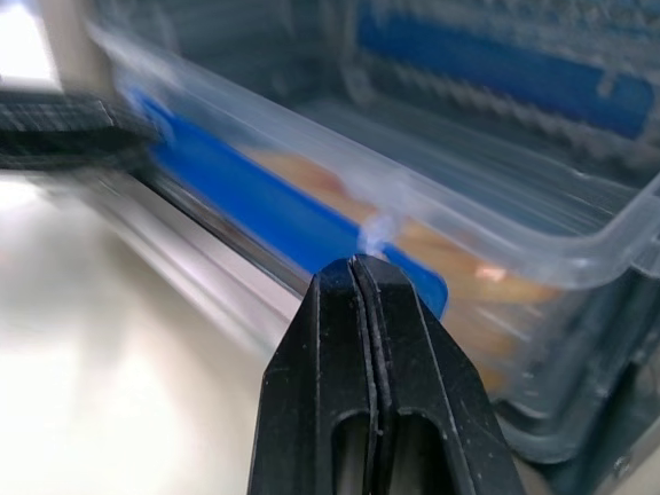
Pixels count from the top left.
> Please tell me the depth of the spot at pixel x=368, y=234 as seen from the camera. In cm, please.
10.8cm.
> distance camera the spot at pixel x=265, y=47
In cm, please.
28.3cm.
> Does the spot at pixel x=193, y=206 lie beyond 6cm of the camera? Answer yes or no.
Yes.
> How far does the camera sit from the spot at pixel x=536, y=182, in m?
0.244m.
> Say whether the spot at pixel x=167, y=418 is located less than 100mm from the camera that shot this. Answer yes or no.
No.
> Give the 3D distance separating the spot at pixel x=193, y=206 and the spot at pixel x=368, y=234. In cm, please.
7.8cm.
